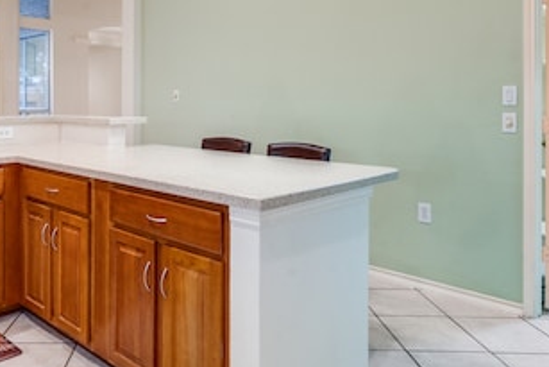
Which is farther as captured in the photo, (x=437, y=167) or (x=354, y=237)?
(x=437, y=167)

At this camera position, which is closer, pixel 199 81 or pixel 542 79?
pixel 542 79

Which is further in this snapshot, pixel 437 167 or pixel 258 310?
pixel 437 167

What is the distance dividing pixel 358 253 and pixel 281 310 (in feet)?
1.57

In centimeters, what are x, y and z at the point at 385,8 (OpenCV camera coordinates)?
(69, -112, 339)

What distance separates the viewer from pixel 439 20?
127 inches

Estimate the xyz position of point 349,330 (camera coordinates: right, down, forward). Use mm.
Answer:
(255, 528, 2116)

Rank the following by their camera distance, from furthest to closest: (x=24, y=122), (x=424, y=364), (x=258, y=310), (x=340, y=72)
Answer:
(x=340, y=72) > (x=24, y=122) > (x=424, y=364) > (x=258, y=310)

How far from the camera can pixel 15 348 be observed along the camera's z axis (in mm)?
2378

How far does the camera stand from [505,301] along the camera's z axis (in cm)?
329

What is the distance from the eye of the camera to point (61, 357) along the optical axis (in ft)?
7.73

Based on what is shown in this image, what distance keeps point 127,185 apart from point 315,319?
82cm

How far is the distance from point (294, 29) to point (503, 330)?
7.27 ft

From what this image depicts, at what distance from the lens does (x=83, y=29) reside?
25.7 ft

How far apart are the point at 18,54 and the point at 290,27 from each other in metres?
4.87

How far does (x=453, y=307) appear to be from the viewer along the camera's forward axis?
10.7 ft

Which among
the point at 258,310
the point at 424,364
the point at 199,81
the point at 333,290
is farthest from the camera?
the point at 199,81

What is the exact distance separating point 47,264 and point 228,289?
3.85 feet

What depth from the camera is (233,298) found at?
5.61ft

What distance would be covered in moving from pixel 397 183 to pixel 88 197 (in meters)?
2.08

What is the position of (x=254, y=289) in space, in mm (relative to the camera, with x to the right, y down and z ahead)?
(-72, 311, 1655)

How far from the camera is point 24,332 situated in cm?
255

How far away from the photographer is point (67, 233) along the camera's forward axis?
7.50ft
